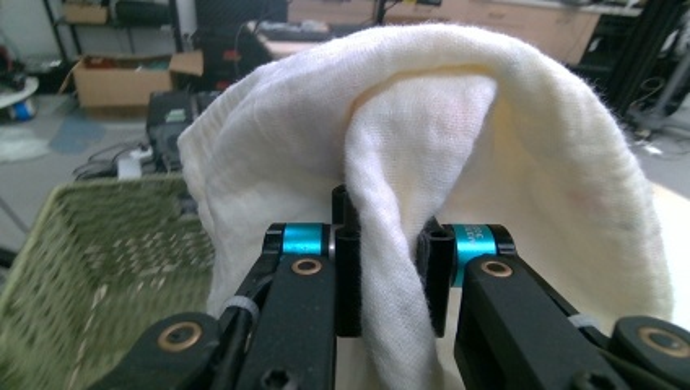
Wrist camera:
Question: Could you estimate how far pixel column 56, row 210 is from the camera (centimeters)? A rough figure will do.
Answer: ~27 centimeters

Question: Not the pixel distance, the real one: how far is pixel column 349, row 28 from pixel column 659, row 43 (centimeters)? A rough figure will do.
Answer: ~122 centimeters

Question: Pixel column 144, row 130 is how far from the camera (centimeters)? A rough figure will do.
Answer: ~211 centimeters

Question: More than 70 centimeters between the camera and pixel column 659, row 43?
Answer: yes

